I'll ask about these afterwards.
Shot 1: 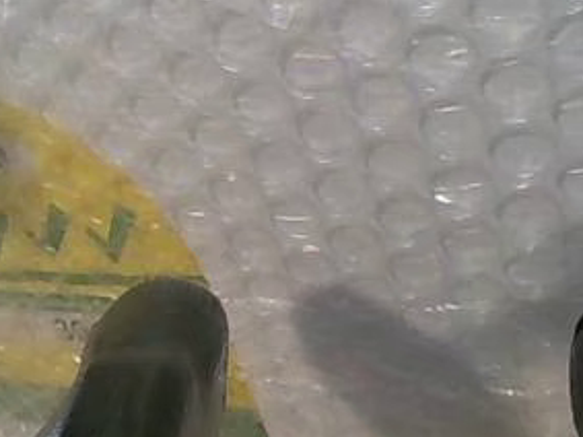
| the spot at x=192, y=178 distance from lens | 13 cm. |
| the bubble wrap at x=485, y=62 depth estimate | 10 cm. |
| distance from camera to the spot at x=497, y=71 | 10 cm. |
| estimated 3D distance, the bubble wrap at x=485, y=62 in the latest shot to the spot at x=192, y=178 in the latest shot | 5 cm. |
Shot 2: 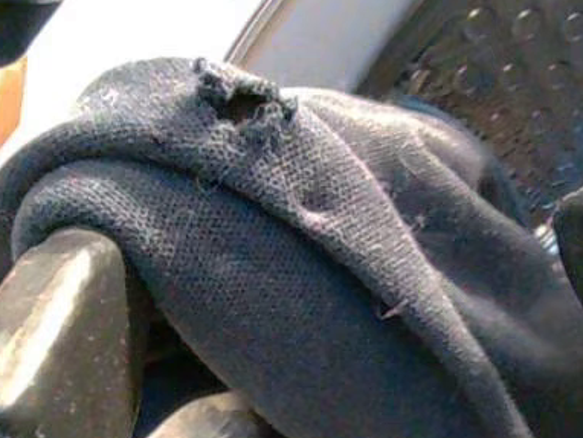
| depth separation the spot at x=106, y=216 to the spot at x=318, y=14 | 17 cm. |
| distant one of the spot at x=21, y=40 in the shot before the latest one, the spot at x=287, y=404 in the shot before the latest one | The spot at x=287, y=404 in the shot before the latest one. |
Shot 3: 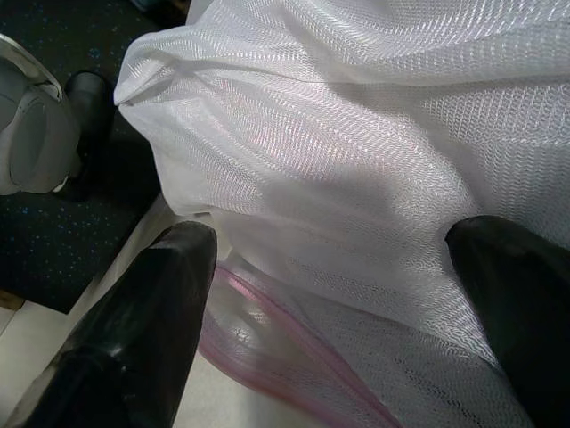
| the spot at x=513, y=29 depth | 7 cm. |
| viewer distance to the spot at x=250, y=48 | 13 cm. |
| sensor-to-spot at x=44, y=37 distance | 54 cm. |
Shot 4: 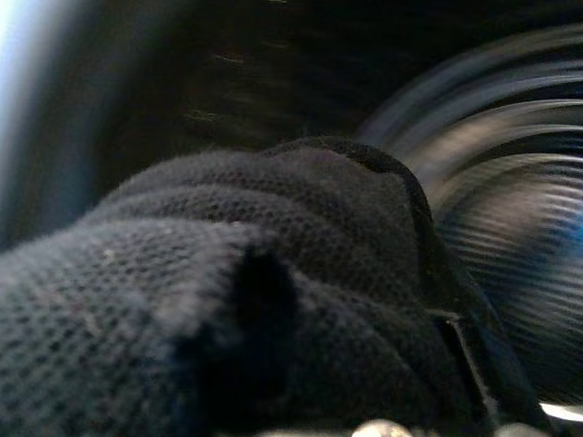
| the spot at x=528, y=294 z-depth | 49 cm. |
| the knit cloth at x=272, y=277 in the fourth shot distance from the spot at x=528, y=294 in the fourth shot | 53 cm. |
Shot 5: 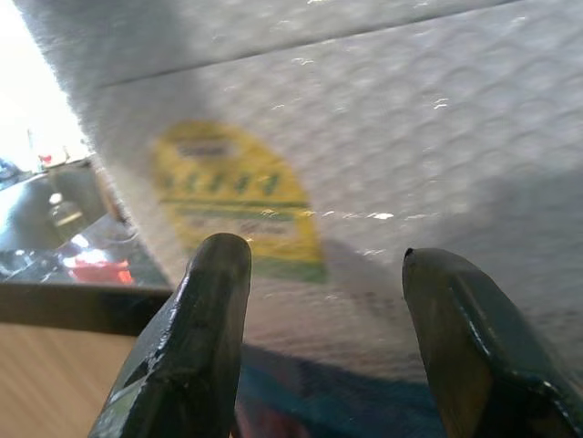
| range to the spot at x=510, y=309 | 7 cm. |
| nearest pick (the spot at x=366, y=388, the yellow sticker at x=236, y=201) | The yellow sticker at x=236, y=201. |
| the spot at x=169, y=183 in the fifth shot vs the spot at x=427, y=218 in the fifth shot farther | The spot at x=169, y=183 in the fifth shot. |
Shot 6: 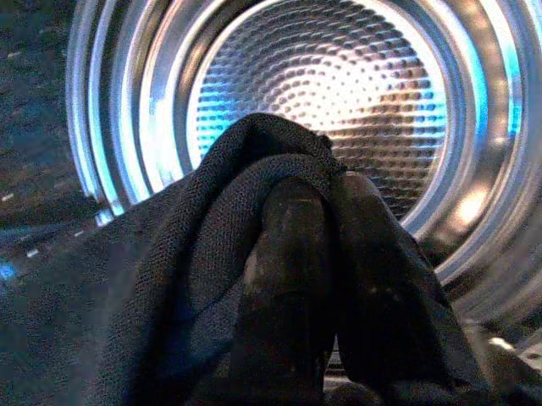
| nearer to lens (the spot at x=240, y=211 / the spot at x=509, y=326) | The spot at x=240, y=211. |
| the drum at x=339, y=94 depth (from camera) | 42 cm. |
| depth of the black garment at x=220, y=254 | 8 cm. |
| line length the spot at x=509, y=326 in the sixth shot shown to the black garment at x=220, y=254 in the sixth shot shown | 38 cm. |
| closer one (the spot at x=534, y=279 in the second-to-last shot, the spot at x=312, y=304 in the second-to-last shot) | The spot at x=534, y=279 in the second-to-last shot. |
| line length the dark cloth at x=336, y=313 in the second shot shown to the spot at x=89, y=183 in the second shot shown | 4 cm. |
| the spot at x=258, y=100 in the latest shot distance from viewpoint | 45 cm. |
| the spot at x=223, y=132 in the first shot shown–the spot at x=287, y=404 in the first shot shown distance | 6 cm. |
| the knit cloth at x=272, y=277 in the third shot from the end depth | 7 cm. |
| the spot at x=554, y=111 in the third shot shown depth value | 7 cm. |
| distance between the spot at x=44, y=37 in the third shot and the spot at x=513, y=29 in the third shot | 66 cm. |
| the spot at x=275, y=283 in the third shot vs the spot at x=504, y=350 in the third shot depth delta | 5 cm. |
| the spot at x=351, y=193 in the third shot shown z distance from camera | 10 cm. |
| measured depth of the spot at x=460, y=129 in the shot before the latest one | 11 cm. |
